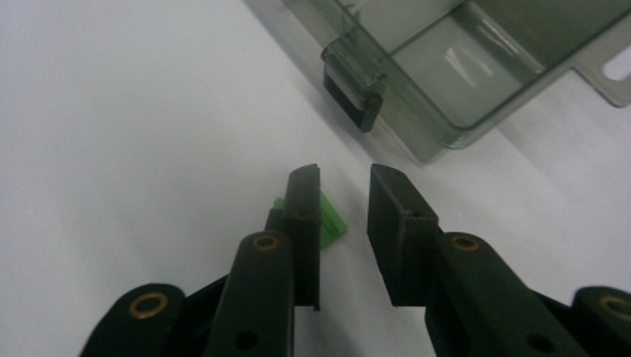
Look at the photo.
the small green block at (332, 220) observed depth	0.121 meters.
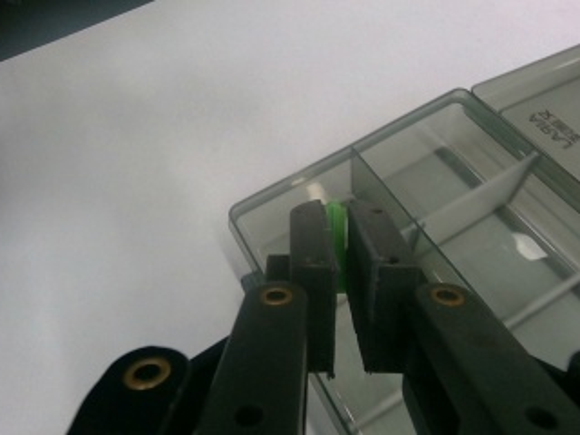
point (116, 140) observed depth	0.260 meters.
